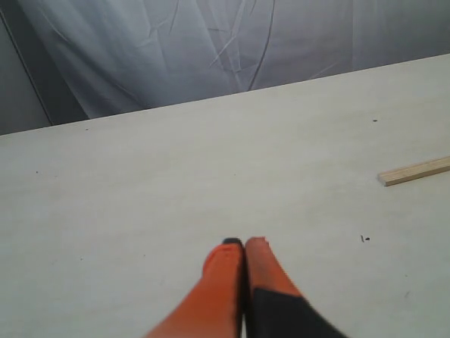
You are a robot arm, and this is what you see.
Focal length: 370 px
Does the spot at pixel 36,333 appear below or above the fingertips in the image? below
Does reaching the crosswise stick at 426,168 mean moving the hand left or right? right
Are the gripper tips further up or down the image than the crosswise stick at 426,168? down
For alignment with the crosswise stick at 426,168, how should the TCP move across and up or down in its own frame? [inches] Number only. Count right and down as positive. 8.1, 3.1
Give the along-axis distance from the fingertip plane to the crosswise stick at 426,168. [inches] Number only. 11.5
